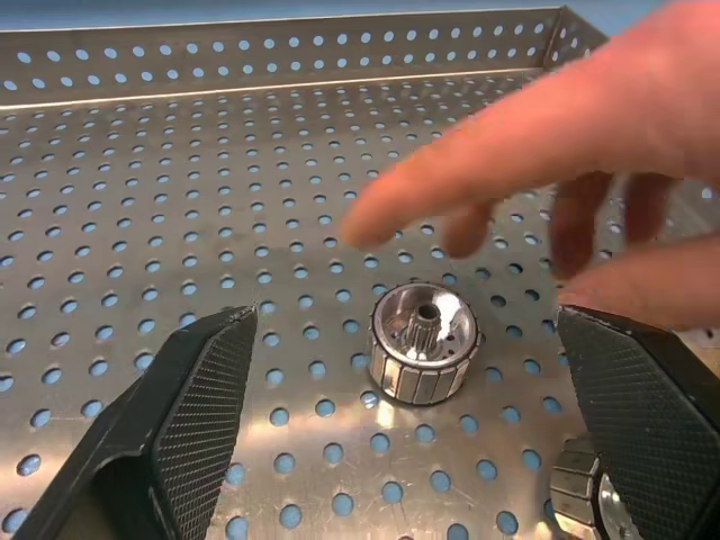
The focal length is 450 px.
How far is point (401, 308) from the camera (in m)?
0.168
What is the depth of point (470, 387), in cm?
16.9
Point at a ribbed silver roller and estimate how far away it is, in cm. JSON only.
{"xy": [423, 326], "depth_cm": 15.5}
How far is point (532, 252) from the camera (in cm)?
21.7
